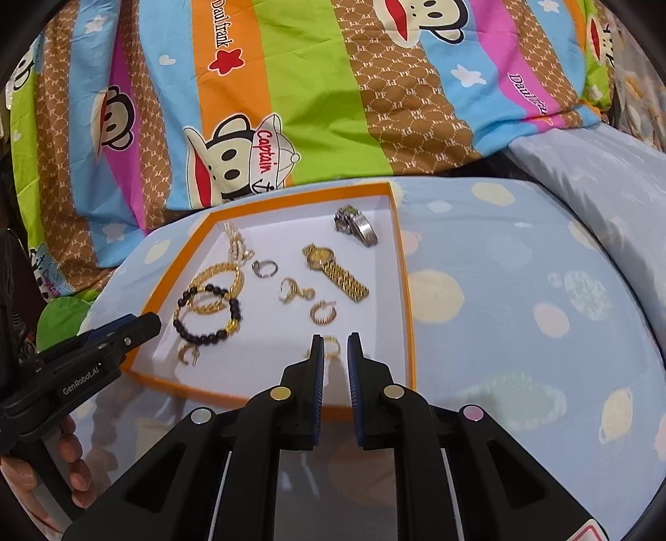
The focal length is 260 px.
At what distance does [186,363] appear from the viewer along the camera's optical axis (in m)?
0.168

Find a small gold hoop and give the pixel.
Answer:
(331,346)

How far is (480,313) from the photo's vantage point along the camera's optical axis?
14.8 cm

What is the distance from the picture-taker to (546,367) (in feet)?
0.356

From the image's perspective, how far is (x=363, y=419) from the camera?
2.75 inches

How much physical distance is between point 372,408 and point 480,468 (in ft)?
0.131

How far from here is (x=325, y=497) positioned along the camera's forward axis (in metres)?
0.094

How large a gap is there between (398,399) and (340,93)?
41.9cm

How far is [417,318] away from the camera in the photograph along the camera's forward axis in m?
0.158

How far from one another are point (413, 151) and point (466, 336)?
30.7 cm

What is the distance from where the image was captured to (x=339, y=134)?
0.371m

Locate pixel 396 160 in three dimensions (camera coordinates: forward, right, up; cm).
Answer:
(35.7, 9.4, 18.1)

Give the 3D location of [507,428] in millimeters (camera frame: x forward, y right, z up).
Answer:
(95, 90, -77)

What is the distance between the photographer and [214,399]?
0.136 m

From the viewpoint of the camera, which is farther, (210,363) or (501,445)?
(210,363)

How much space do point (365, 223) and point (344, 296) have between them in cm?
7.3

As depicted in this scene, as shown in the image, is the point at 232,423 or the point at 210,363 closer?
the point at 232,423

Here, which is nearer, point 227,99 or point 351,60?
point 351,60
